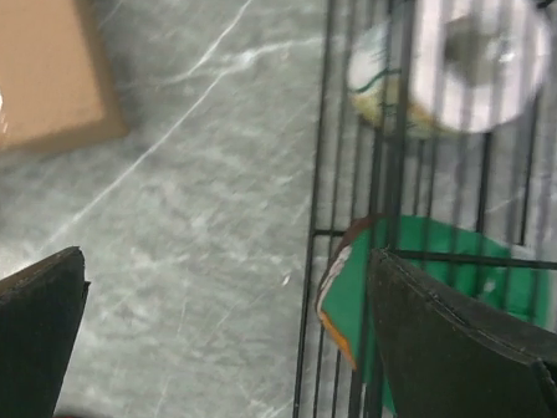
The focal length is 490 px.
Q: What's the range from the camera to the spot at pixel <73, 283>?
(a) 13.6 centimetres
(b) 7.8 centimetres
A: a
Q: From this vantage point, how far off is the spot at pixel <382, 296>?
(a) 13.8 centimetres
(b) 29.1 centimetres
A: a
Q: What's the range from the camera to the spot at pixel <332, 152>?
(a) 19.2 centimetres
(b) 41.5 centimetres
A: b
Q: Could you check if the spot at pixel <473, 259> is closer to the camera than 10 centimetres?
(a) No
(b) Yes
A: a
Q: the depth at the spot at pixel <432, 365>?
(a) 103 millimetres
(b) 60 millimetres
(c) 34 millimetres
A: a
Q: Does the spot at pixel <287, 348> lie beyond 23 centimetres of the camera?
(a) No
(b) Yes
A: b
